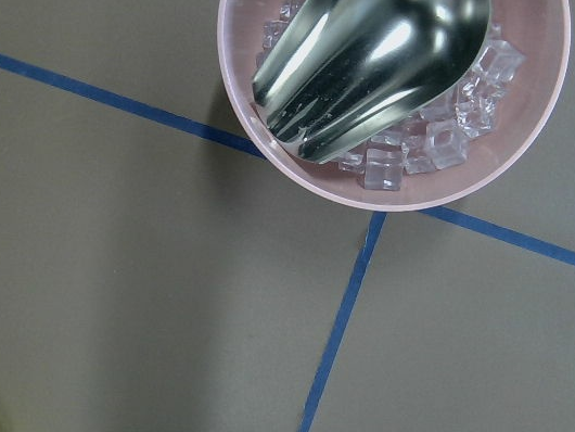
Order the spot at pixel (400, 382) and the pink bowl @ (539, 105) by distance to the camera: which is closest?
the pink bowl @ (539, 105)
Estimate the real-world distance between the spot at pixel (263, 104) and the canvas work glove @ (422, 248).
I can't spot any canvas work glove.
